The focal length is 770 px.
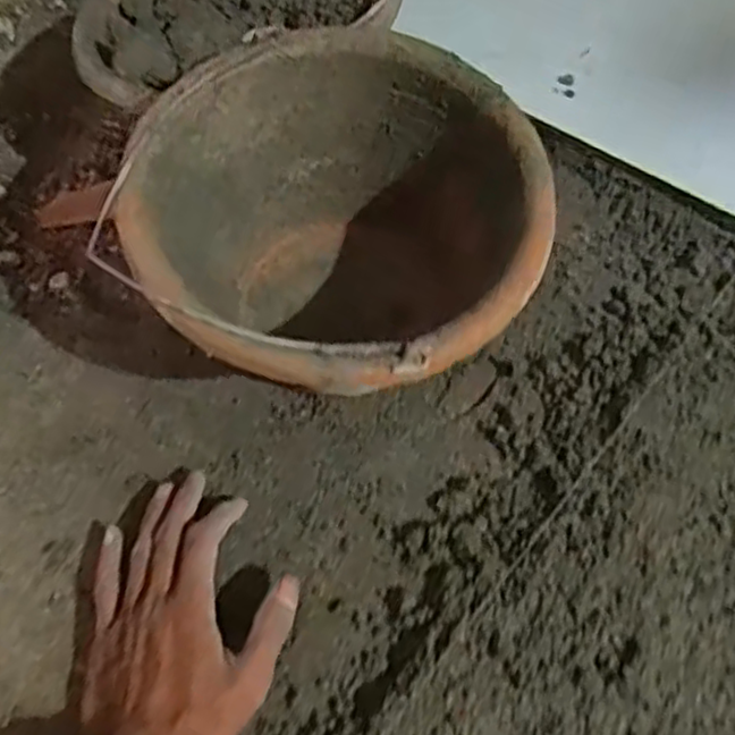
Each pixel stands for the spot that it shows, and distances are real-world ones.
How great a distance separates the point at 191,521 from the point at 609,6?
0.671 meters

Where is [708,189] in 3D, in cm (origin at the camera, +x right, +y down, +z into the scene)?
(29.2, -15.2, 65.8)

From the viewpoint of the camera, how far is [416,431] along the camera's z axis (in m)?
0.559

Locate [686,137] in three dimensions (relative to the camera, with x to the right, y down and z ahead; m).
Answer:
(0.287, -0.206, 0.691)

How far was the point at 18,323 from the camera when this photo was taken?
62.6 centimetres

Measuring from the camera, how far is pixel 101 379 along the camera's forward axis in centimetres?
59.6

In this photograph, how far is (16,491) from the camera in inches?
21.43

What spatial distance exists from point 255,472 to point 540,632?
0.217m

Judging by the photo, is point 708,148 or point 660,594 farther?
point 708,148

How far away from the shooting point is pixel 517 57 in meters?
0.737

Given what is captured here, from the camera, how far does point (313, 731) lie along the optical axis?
456mm

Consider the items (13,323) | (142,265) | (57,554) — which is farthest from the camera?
(13,323)

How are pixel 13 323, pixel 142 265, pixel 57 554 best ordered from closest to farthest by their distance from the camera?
pixel 142 265 → pixel 57 554 → pixel 13 323

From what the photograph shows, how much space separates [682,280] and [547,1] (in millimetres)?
364

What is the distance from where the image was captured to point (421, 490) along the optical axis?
1.750 feet

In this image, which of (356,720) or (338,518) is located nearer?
(356,720)

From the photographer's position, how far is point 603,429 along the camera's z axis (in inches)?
21.30

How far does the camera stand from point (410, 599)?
49.1 centimetres

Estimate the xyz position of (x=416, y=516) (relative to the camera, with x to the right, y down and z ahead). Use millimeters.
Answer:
(34, 102, 524)

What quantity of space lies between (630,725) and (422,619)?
0.429ft

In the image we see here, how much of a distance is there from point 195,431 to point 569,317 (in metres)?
0.300

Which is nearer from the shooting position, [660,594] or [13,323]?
[660,594]

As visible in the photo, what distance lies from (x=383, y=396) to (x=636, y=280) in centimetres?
22.6
